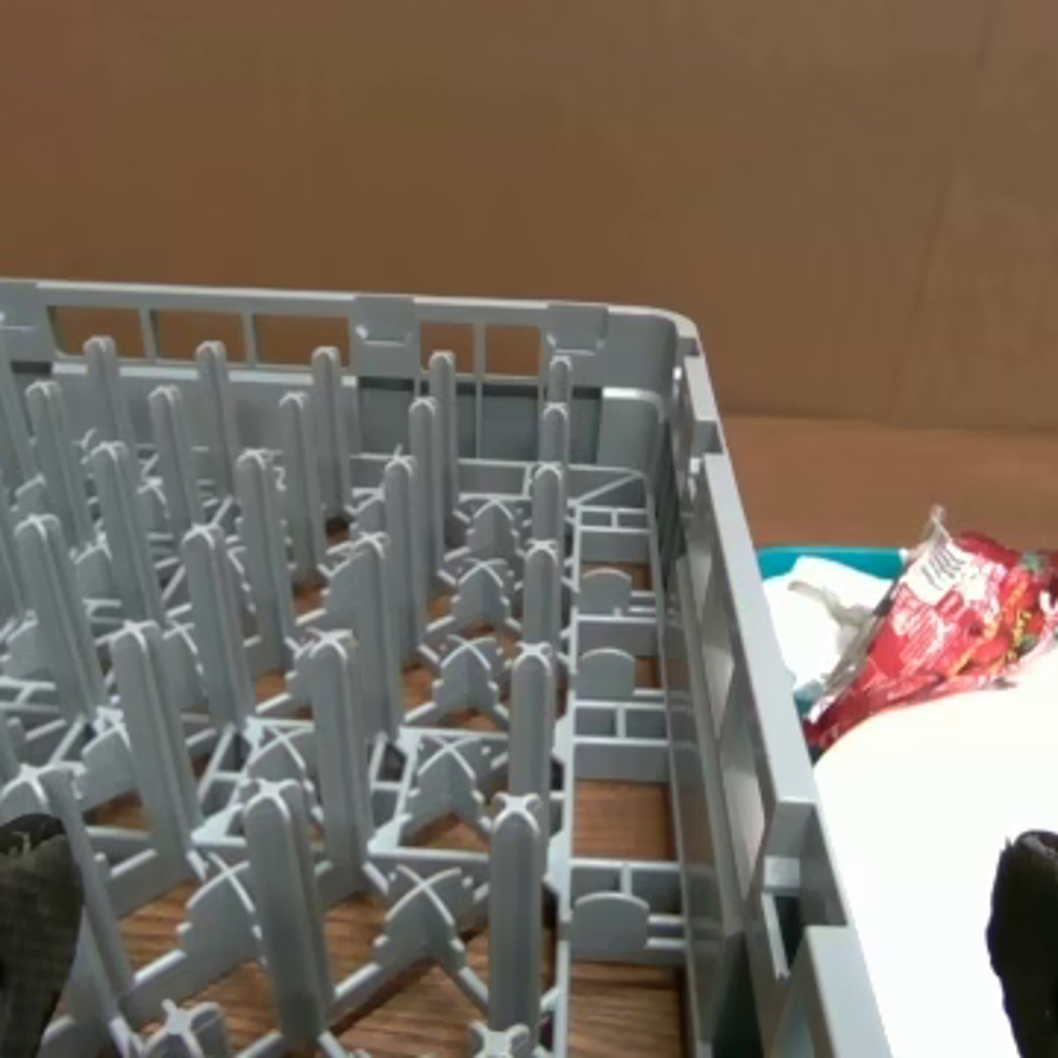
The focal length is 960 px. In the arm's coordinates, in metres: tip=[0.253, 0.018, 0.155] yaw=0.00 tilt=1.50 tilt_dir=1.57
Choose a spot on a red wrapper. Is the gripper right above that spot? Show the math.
Red wrapper: pixel (980, 606)
Where the gripper would land: below the picture
Gap right in the picture ≈ 0.169 m
Gap up in the picture ≈ 0.226 m
Picture right, in the arm's axes = (cos(yaw), sin(yaw)) = (cos(0.00), sin(0.00)) = (1.000, 0.000)
Picture up, in the arm's axes = (-sin(yaw), cos(yaw)) = (0.000, 1.000)
Move = gap right × picture right + gap up × picture up = 0.169 × (1.000, 0.000) + 0.226 × (0.000, 1.000) = (0.169, 0.226) m
New position = tip + move = (0.253, 0.018) + (0.169, 0.226) = (0.422, 0.244) m
Length of the move = √(0.169² + 0.226²) = 0.282 m
Lined up (within 0.02 m)? 0.282 ≥ 0.02, so no
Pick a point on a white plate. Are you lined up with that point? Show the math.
White plate: pixel (965, 774)
Where the gripper would land: below the picture
Gap right in the picture ≈ 0.149 m
Gap up in the picture ≈ 0.168 m
Picture right, in the arm's axes = (cos(yaw), sin(yaw)) = (cos(0.00), sin(0.00)) = (1.000, 0.000)
Picture up, in the arm's axes = (-sin(yaw), cos(yaw)) = (0.000, 1.000)
Move = gap right × picture right + gap up × picture up = 0.149 × (1.000, 0.000) + 0.168 × (0.000, 1.000) = (0.149, 0.168) m
New position = tip + move = (0.253, 0.018) + (0.149, 0.168) = (0.402, 0.186) m
Length of the move = √(0.149² + 0.168²) = 0.225 m
Lined up (within 0.02 m)? 0.225 ≥ 0.02, so no
